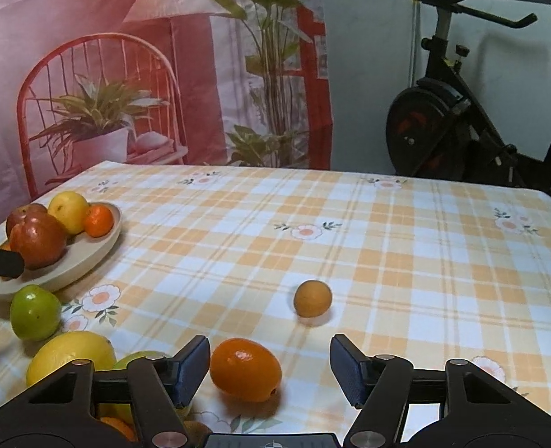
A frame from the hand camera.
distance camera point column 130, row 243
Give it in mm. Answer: Approximately 358mm
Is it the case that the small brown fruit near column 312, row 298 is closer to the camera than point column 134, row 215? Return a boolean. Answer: True
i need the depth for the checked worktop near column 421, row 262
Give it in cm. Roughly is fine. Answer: Approximately 28cm
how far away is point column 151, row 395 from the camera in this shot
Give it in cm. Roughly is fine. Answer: Approximately 7cm
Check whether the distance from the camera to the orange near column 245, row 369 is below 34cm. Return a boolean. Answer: True
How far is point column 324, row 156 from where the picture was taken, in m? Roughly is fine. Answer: Approximately 1.14m
